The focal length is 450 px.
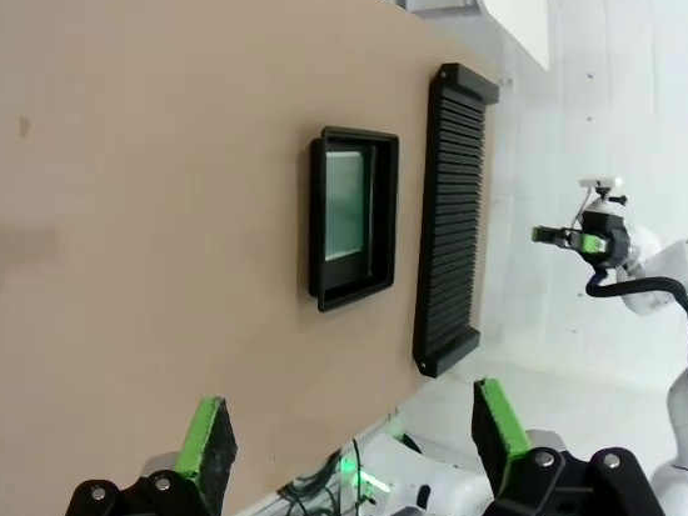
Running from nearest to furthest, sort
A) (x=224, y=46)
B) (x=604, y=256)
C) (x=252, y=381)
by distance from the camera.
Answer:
(x=224, y=46)
(x=252, y=381)
(x=604, y=256)

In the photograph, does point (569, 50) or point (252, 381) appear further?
point (569, 50)

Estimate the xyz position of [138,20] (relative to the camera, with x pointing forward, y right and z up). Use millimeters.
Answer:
(278, -154, 175)

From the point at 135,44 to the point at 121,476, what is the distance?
34.3 centimetres

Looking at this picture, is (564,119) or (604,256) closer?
(604,256)

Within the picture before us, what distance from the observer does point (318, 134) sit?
17.81 inches

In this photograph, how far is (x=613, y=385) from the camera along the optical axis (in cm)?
151.4

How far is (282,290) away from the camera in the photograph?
17.64 inches

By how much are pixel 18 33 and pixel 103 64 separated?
7.0 centimetres

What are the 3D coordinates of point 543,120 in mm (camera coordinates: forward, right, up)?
(1595, 775, 541)

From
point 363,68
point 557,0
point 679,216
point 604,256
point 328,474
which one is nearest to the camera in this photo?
point 363,68

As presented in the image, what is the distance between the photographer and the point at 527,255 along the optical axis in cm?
170.7

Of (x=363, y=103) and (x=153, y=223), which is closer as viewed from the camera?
(x=153, y=223)

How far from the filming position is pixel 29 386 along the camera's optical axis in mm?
254

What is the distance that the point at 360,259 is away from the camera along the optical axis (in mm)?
540

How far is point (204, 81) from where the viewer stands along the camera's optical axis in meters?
0.337

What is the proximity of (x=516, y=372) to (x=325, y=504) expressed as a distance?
1.239 metres

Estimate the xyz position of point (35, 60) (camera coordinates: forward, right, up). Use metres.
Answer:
(0.226, -0.202, 0.128)

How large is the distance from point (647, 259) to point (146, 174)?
74.7 cm

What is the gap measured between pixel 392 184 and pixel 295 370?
0.241 m

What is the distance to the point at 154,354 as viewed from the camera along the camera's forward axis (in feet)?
1.115

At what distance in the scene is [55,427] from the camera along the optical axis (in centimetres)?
27.1

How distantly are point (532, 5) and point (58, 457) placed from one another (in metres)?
1.307
